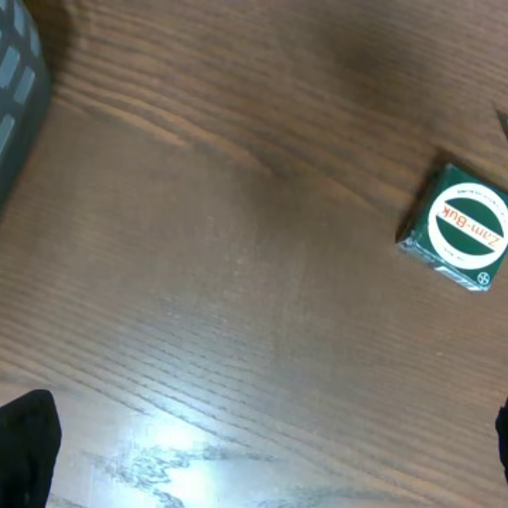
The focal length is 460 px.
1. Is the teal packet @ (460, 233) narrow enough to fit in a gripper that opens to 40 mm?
No.
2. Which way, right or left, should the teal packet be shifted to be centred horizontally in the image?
Left.
